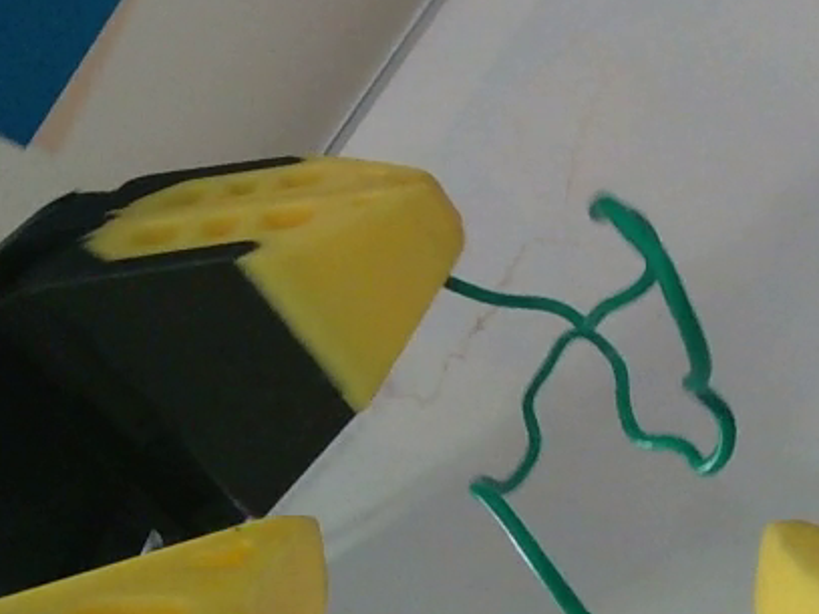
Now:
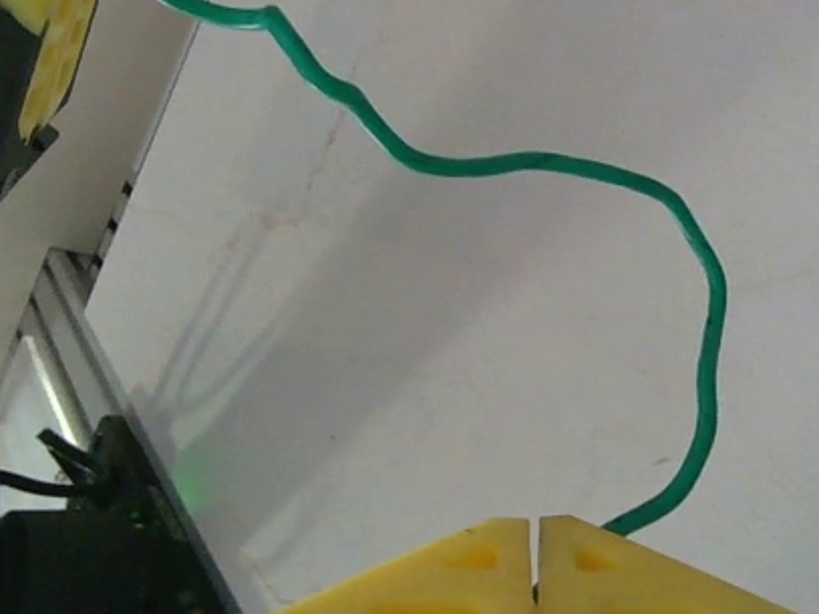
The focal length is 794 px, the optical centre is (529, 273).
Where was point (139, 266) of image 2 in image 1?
hidden
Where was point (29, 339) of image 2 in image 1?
hidden
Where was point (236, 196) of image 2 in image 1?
hidden
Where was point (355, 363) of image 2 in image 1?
[469, 597]
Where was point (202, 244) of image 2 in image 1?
hidden
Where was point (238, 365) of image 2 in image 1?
[332, 538]
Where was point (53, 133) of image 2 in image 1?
moved
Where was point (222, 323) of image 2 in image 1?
[321, 482]
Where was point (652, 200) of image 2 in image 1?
out of view
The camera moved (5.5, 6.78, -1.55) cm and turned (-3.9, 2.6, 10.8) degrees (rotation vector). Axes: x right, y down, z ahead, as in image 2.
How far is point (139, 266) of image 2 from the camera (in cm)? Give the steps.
In image 1: hidden, so can't triangulate
Depth ≈ 47.8 cm
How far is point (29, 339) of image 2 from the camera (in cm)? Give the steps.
In image 1: hidden, so can't triangulate
Depth ≈ 58.0 cm
